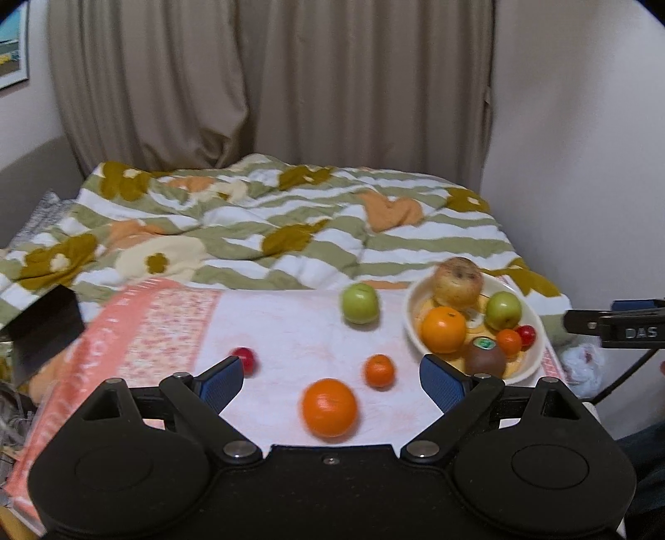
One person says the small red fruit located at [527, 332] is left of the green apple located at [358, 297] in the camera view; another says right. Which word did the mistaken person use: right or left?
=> left
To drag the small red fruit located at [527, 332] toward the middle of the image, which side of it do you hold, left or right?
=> left
